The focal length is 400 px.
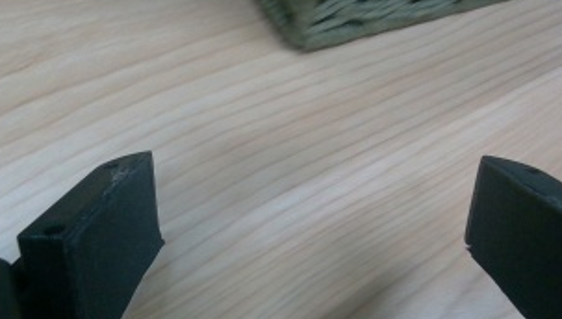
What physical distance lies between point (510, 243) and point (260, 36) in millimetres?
113

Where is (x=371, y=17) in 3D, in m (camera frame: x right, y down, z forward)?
(0.035, -0.055, 0.157)

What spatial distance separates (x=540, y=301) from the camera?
76 mm

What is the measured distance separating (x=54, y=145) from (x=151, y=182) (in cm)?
5.0

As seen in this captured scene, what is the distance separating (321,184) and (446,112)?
0.204ft

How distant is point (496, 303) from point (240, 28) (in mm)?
129

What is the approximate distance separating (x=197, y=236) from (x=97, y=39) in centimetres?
8.1

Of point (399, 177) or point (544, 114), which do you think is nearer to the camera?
point (399, 177)

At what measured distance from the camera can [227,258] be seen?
0.365 feet

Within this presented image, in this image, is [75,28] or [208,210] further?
[75,28]

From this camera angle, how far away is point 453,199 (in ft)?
0.444

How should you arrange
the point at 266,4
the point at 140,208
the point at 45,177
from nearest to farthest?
the point at 140,208
the point at 45,177
the point at 266,4

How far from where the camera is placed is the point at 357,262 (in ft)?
0.386

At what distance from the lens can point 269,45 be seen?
15.6 cm

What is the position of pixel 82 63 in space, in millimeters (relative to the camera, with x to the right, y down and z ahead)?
(-67, -32, 135)

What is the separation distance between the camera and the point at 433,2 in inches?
6.75

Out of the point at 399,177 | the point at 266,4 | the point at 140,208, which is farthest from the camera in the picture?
the point at 266,4

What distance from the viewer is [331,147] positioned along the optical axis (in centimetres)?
13.7

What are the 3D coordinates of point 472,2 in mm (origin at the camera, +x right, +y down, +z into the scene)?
(88, -72, 187)

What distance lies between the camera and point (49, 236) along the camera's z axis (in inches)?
2.41

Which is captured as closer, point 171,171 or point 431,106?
point 171,171

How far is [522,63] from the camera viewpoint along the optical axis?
0.588ft
